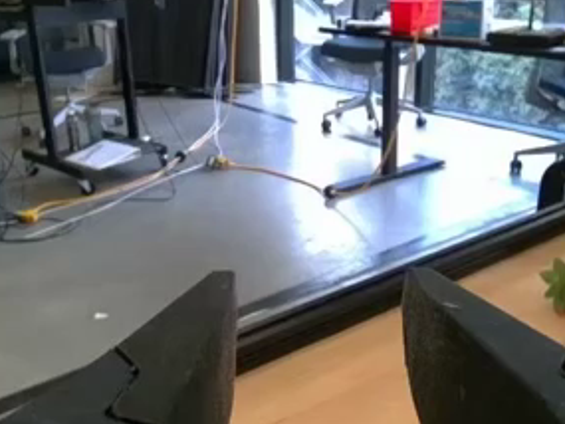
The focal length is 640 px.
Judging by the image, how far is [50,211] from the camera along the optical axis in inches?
113.32

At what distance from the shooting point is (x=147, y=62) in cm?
466.4

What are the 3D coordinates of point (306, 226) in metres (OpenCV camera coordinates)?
(0.096, 0.060, 2.682)

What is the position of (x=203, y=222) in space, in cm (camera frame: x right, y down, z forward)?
(-34.0, 4.5, 273.4)

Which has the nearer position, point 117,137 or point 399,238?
point 399,238

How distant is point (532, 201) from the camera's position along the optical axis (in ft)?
9.443

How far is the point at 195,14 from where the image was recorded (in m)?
4.490

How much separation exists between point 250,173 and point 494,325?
323.6cm

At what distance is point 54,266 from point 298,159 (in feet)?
4.939

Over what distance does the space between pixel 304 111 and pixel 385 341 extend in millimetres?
4025

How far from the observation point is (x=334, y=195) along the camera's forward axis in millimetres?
2985

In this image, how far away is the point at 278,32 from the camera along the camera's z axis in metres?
4.846

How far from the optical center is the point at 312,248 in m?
2.480

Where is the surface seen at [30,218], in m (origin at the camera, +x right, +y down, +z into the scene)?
(-1.103, 0.030, 2.775)

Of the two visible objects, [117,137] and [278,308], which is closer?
[278,308]

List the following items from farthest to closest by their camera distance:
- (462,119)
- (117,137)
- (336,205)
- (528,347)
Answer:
1. (462,119)
2. (117,137)
3. (336,205)
4. (528,347)

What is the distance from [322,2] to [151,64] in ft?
4.316

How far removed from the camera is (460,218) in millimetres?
2712

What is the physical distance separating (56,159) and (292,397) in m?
2.958

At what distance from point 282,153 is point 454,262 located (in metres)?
3.061

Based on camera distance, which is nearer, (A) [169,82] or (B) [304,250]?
(B) [304,250]

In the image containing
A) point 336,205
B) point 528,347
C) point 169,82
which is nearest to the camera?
point 528,347

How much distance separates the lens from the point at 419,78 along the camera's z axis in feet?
12.934
